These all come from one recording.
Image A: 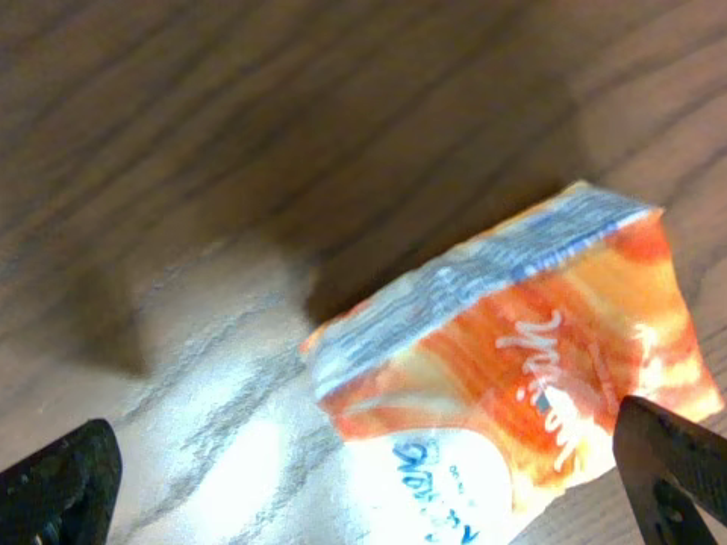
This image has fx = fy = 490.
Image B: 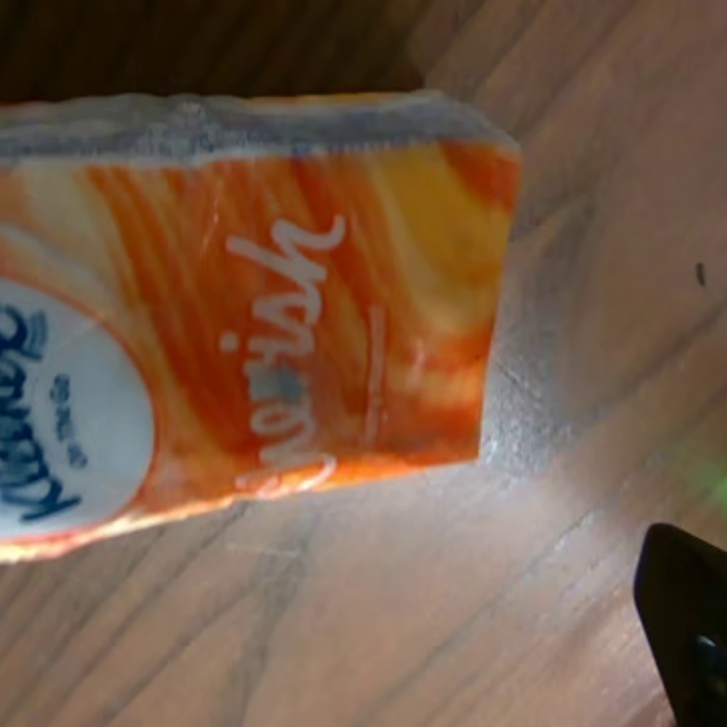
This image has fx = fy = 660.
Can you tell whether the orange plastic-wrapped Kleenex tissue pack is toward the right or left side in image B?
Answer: Left.
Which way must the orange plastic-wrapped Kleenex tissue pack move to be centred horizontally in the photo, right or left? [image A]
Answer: Left.
